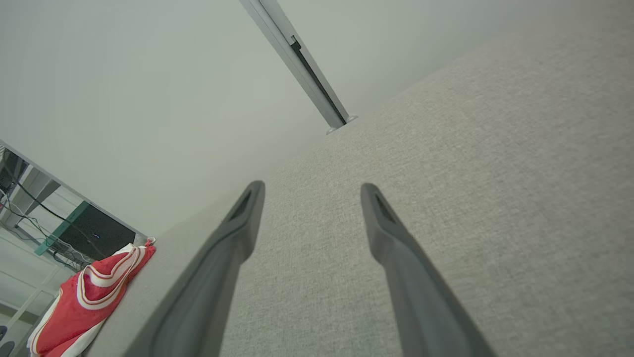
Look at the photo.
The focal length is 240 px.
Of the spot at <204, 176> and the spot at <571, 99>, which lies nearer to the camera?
Going with the spot at <571, 99>.
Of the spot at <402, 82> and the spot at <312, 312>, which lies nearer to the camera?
Going with the spot at <312, 312>.
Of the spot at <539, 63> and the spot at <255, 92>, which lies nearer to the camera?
Going with the spot at <539, 63>.
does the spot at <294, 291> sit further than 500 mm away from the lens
no
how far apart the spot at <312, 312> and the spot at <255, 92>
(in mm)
My estimate is 617 mm.
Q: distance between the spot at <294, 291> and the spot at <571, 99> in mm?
That's roughly 286 mm.
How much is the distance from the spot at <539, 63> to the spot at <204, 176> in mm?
Looks like 901 mm.
